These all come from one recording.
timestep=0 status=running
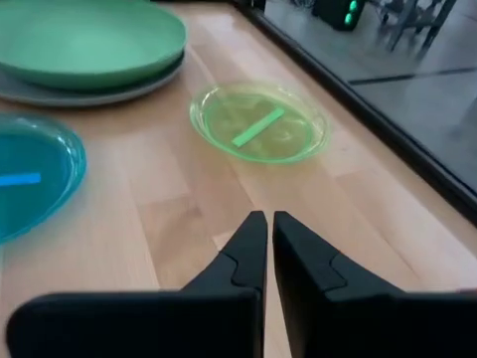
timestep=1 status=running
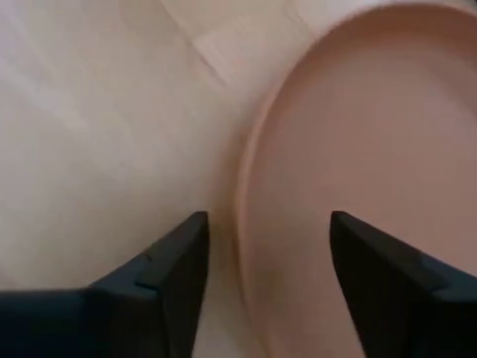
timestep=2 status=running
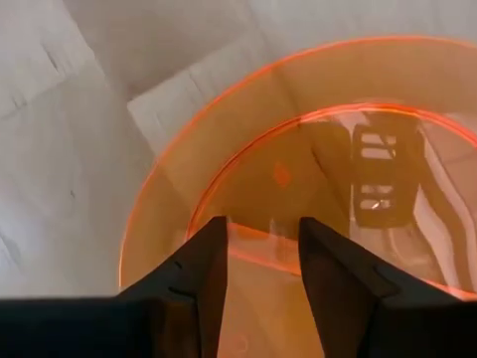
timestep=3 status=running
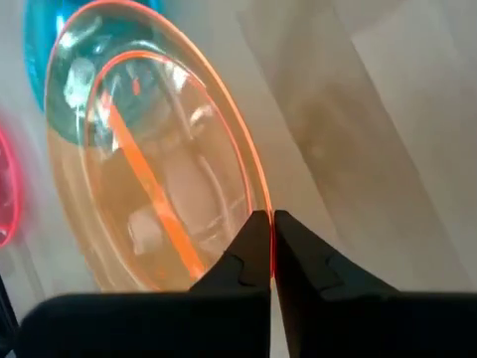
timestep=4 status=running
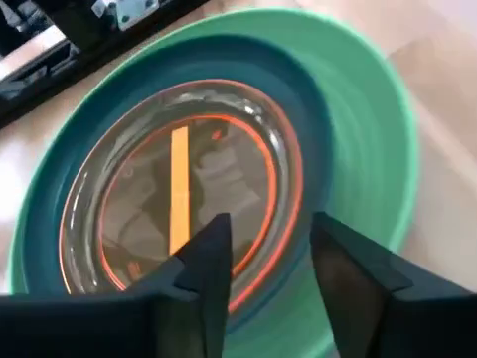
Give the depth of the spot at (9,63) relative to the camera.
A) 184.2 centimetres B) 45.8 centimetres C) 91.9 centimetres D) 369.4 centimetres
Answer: B
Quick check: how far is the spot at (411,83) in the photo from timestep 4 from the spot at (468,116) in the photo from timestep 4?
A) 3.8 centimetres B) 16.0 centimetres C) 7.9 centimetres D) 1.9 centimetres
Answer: A
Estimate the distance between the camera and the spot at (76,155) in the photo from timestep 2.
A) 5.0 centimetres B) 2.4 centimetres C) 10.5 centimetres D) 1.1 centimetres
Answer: C
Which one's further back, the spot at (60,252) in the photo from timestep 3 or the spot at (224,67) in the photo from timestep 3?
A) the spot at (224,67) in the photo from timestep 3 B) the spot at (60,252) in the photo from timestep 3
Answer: B
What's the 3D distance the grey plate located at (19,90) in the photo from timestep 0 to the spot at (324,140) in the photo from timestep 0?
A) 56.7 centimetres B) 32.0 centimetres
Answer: B
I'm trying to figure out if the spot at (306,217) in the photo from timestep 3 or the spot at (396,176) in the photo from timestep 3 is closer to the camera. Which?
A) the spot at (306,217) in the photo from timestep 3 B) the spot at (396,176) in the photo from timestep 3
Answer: B
